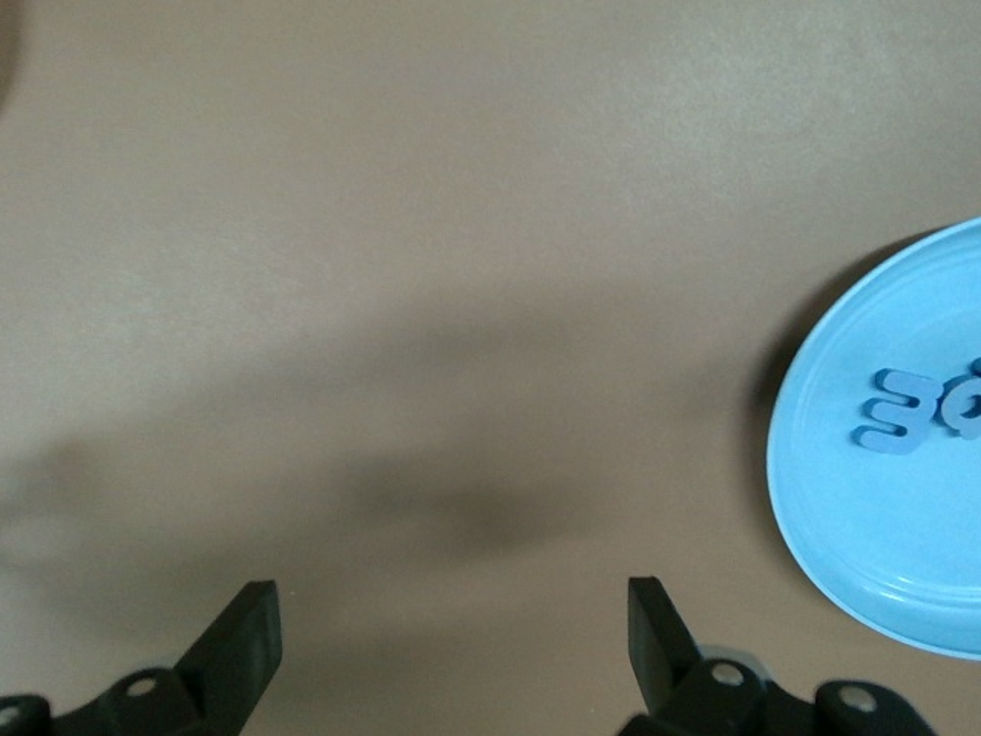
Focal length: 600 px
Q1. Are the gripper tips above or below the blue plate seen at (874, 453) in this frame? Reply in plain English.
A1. The gripper tips appear below the blue plate seen at (874, 453) in the frame.

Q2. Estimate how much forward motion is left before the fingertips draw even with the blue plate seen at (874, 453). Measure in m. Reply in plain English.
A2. In the pointing direction, the distance still to close between the jaws and the blue plate seen at (874, 453) is 0.107 m.

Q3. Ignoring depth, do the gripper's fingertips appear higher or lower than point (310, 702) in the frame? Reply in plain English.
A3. The gripper's fingertips are higher in the frame.

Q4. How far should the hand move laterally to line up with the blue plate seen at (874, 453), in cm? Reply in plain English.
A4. To line the gripper up with the blue plate seen at (874, 453), it needs to move 18.7 cm to the right.

